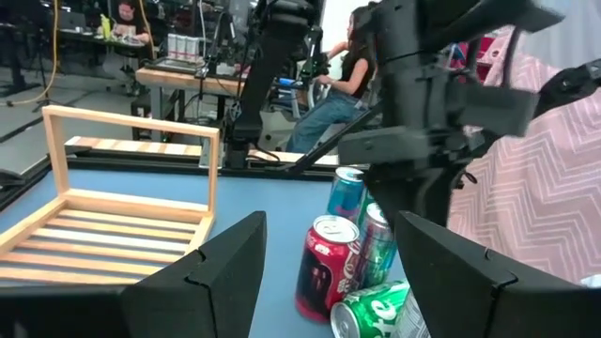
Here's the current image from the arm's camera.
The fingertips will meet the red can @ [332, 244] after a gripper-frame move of 2.2 cm to the right, 13.6 cm down and 19.3 cm forward.
